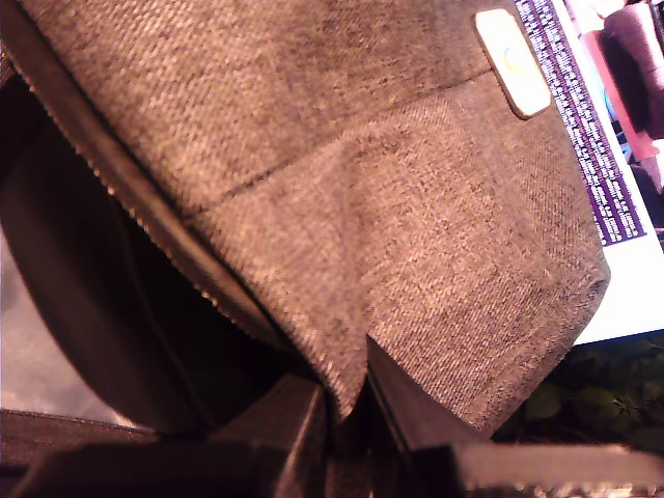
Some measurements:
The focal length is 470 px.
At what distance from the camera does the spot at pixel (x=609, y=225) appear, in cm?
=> 49.7 cm
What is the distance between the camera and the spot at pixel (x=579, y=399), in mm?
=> 598 mm
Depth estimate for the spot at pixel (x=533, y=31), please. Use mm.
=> 475 mm
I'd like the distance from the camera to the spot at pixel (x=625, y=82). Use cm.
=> 45.3 cm
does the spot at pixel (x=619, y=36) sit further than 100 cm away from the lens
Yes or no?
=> No
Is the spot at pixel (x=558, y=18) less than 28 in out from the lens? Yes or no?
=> Yes
